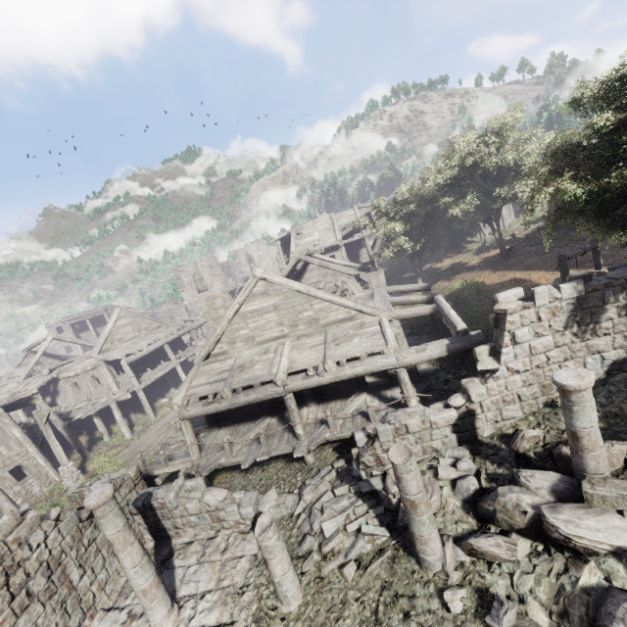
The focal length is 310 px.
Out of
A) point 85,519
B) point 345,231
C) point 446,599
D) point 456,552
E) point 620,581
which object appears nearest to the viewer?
point 620,581

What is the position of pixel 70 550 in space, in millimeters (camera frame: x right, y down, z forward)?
(-6661, 6474, 8578)

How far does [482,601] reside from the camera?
230 inches

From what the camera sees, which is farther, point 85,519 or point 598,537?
point 85,519

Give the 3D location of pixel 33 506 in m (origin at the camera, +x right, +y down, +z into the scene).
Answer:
(-15.29, 10.53, 17.14)

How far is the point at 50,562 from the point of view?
316 inches

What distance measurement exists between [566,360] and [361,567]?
732 centimetres

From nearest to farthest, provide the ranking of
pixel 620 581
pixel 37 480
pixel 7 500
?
pixel 620 581 < pixel 7 500 < pixel 37 480

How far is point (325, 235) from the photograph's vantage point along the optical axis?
3066 cm

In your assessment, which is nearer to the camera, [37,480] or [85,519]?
[85,519]

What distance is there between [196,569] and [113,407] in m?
16.4

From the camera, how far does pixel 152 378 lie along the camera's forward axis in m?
24.7

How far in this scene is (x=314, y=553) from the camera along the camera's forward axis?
26.3ft

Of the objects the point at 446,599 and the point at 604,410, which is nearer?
the point at 446,599

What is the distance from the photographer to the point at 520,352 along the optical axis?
8273 millimetres

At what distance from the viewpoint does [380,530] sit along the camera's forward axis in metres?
7.79

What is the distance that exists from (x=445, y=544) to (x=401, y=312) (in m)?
7.88

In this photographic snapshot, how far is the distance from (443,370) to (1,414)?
23.4 meters

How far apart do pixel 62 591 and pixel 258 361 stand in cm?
823

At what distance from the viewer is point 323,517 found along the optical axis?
856 cm

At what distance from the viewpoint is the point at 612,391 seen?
7719 mm

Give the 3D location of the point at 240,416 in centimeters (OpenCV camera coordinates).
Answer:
(-335, 475, 1441)

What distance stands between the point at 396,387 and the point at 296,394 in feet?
14.1
